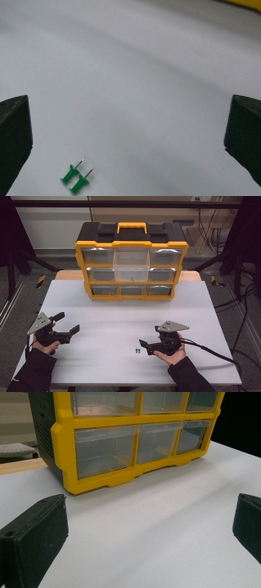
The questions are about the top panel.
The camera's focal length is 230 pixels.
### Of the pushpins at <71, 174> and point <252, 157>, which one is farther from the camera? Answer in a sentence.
Ranking point <252, 157> and the pushpins at <71, 174> by depth, the farther comes out as the pushpins at <71, 174>.

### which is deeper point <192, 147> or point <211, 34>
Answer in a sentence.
From the camera's viewpoint, the farther of point <192, 147> and point <211, 34> is point <211, 34>.

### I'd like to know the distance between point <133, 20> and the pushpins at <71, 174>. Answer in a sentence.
The straight-line distance between point <133, 20> and the pushpins at <71, 174> is 191 mm.

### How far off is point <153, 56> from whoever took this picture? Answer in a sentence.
The camera is separated from point <153, 56> by 235 mm.

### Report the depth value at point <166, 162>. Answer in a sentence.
The z-distance from the camera to point <166, 162> is 168 mm.

